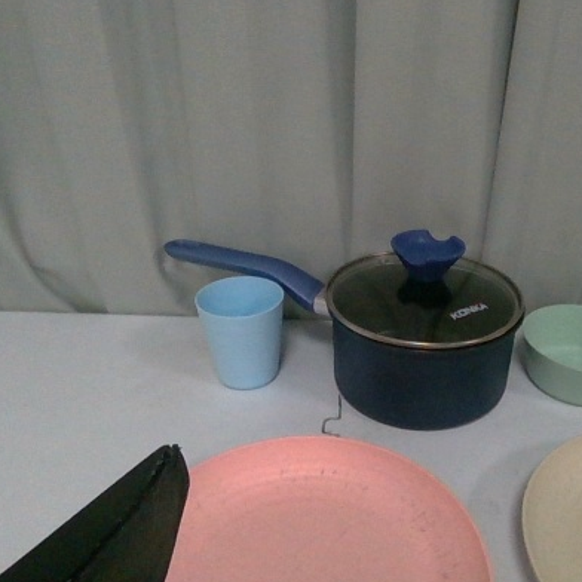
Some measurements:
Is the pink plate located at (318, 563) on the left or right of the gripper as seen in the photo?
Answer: left
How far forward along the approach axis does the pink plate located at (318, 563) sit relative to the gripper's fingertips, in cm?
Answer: around 17.7 cm
